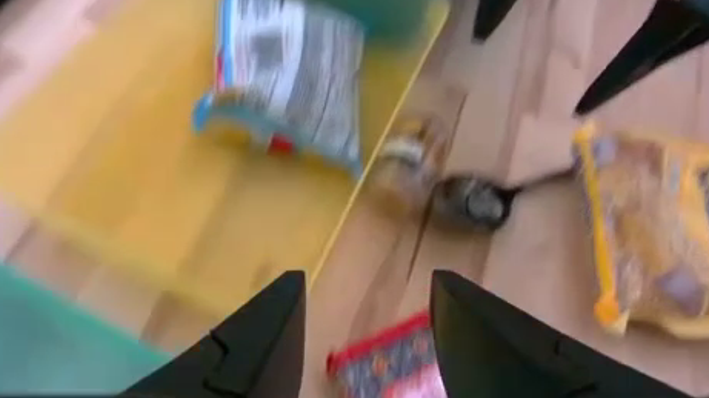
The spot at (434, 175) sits 31.4cm from the camera.
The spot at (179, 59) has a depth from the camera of 36.8cm.
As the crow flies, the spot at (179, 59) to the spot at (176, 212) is 13.0cm.
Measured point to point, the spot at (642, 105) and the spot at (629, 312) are 20.4cm apart.
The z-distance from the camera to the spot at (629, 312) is 28.7cm.
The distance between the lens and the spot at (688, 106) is 42.0cm.
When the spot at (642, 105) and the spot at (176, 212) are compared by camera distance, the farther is the spot at (642, 105).
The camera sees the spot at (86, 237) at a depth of 29.3cm.
